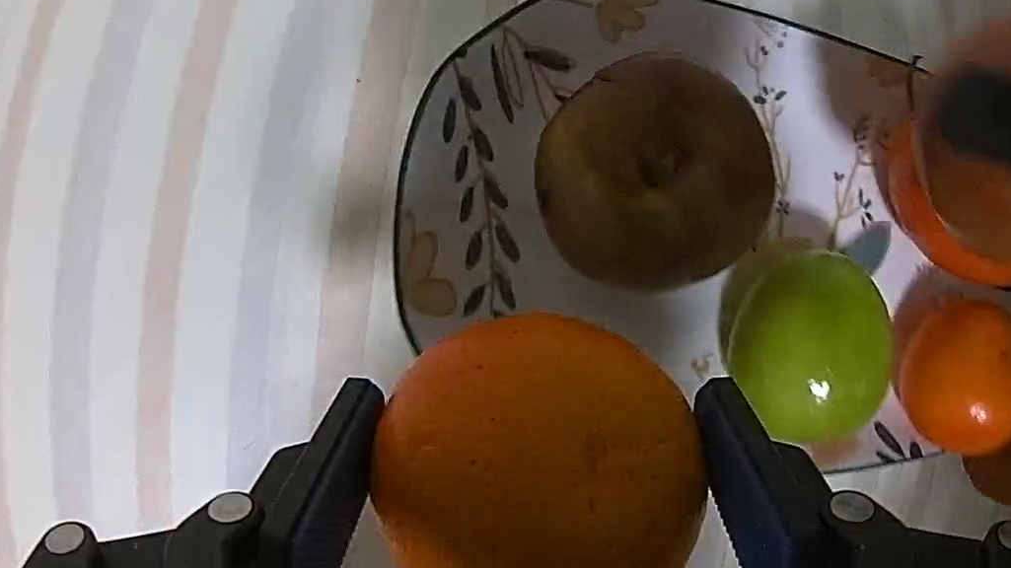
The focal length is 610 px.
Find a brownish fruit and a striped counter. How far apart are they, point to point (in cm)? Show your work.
Brownish fruit: pixel (656, 185), depth ≈ 14.1 cm
Striped counter: pixel (69, 111), depth ≈ 16.7 cm
Gap across the image ≈ 19.9 cm
Depth gap = 16.7 - 14.1 = 2.6 cm
Straight-line distance = sqrt(gap across the image^2 + depth gap^2) = sqrt(19.9^2 + 2.6^2) = 20.1 cm
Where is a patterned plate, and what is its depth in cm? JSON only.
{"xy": [454, 111], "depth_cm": 17.3}
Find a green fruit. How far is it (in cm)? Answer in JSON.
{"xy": [809, 343], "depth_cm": 15.6}
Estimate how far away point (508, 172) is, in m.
0.188
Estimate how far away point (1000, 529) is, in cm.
6.0
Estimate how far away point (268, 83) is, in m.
0.184
